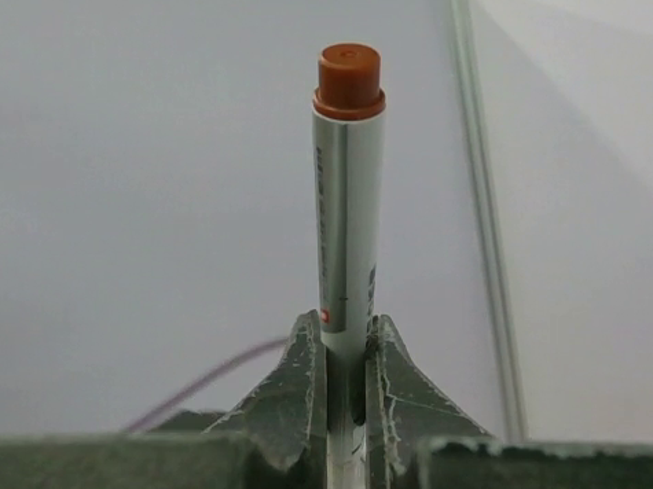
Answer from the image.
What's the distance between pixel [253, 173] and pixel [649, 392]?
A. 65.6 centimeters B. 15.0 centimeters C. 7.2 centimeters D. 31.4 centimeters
A.
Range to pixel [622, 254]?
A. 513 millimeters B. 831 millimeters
B.
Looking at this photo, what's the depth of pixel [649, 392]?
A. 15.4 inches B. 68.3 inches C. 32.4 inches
C.
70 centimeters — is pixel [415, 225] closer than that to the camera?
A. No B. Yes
A.
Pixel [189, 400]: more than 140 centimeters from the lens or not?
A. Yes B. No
B.
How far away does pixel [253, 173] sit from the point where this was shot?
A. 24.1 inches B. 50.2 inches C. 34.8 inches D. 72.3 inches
C.
